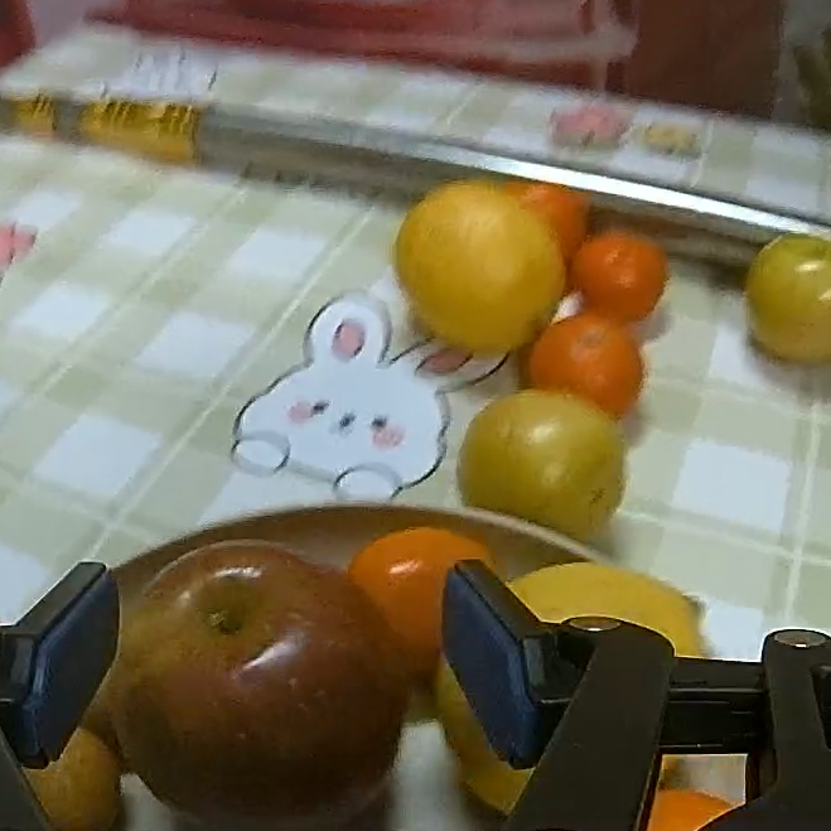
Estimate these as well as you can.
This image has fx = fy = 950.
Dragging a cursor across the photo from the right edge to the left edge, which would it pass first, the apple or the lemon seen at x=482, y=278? the lemon
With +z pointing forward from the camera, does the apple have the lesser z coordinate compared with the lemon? yes
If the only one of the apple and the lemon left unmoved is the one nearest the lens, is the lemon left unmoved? no
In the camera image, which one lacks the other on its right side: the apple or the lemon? the lemon
